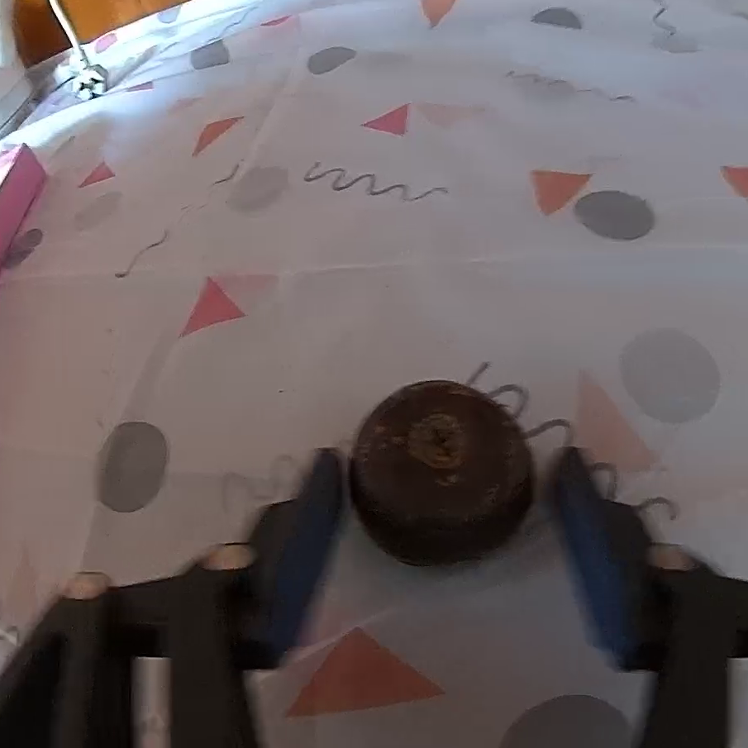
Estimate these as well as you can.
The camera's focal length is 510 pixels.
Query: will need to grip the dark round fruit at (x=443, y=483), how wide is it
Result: 41 millimeters
